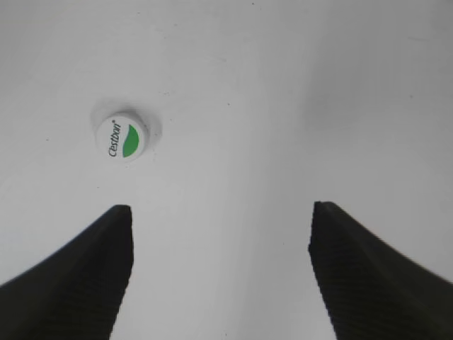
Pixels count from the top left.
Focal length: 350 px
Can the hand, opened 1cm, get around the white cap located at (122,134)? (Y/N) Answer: N
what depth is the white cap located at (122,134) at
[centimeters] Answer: around 21cm
